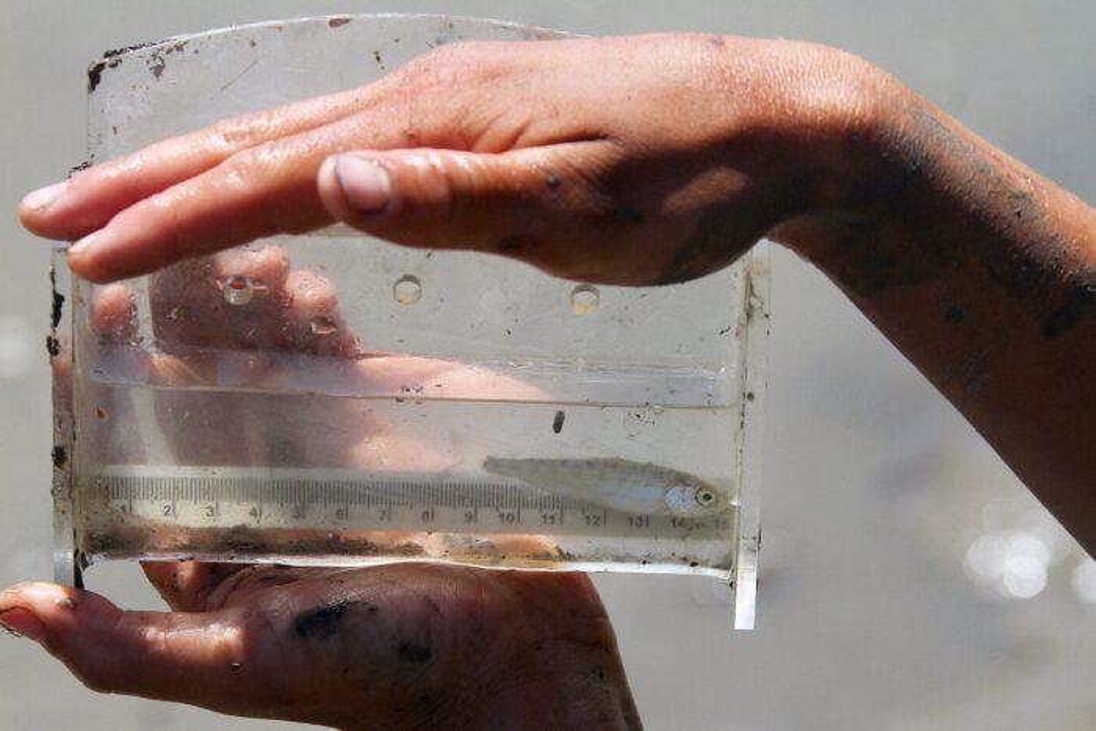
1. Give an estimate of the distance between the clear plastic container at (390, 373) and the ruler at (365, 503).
approx. 3.1cm
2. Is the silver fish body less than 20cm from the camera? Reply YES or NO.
NO
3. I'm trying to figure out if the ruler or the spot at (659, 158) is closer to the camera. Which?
the spot at (659, 158)
